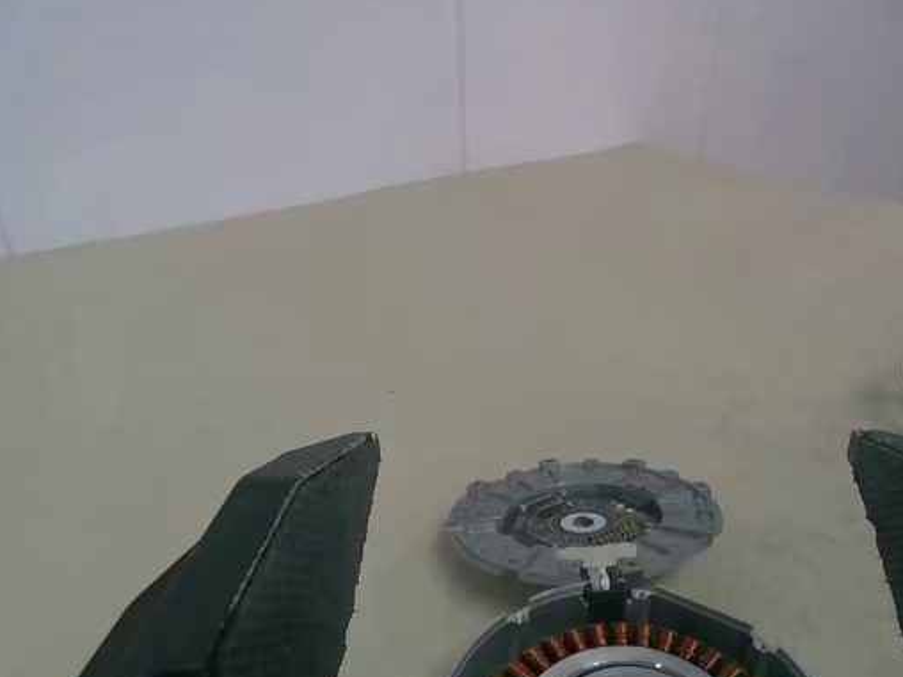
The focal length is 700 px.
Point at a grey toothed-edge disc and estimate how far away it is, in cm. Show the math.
Location: (523, 525)
Edge pixels: (447, 527), (720, 516)
Size in pixels = sqrt((720 - 447)**2 + (527 - 516)**2) = 273 px
True size ~ 8.4 cm
Depth = focal length * true size / size in pixels = 700 * 8.4 / 273 = 21.5 cm
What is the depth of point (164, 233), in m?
0.479
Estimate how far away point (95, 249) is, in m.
0.446
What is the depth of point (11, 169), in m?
0.421
